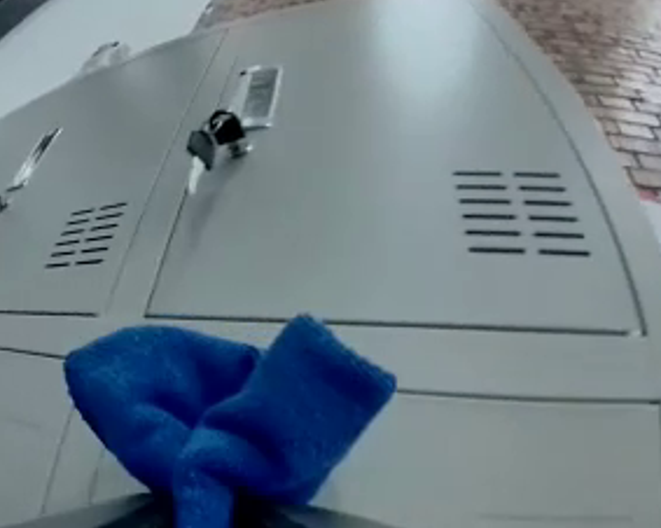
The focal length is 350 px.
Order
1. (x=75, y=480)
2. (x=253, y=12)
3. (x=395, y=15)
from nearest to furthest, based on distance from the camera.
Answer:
(x=75, y=480) → (x=395, y=15) → (x=253, y=12)

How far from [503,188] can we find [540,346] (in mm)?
94

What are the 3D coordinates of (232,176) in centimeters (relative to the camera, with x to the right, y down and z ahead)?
(-6.6, -6.3, 24.1)

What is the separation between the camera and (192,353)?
10.7 cm

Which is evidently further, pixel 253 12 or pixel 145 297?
pixel 253 12

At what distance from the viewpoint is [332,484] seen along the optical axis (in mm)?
126

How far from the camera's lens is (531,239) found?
186mm

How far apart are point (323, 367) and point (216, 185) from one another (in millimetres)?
181

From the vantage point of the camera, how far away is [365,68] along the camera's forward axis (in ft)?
0.986

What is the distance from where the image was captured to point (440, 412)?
0.462 ft

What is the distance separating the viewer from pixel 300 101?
0.933 ft

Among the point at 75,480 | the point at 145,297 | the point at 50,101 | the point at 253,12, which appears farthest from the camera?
the point at 253,12

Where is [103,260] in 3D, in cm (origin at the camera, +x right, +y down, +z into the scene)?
(-15.5, -0.6, 21.1)

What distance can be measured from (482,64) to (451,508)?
0.313m

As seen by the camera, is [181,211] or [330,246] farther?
[181,211]

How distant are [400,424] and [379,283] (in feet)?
0.221

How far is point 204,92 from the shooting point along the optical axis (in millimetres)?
325

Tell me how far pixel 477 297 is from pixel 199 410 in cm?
13.3

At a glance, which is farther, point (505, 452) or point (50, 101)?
point (50, 101)

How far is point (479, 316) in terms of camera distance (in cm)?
16.4

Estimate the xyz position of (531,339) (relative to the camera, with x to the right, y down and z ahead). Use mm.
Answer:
(90, 31, 155)

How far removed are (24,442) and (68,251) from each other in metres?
0.150

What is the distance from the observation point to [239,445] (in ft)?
0.281
